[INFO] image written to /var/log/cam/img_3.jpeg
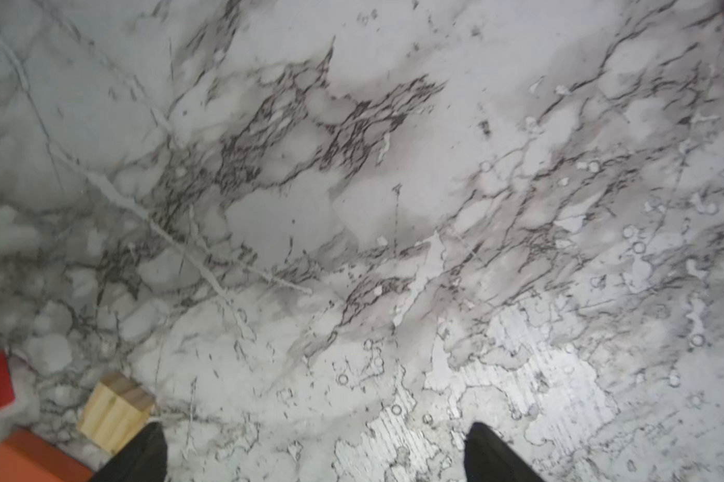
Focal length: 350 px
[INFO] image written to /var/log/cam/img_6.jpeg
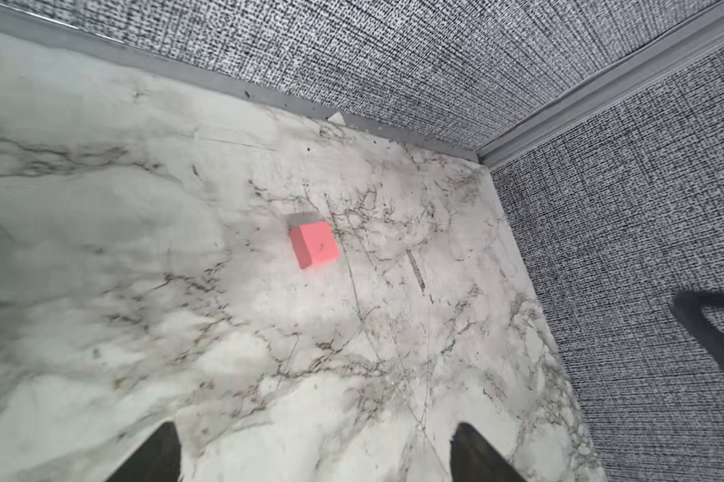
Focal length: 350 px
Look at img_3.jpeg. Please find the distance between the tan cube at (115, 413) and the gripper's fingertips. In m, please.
around 0.146 m
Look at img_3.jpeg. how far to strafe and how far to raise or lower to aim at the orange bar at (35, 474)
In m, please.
0.157 m to the left, then 0.110 m down
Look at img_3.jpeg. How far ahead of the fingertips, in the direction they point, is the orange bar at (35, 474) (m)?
around 0.062 m
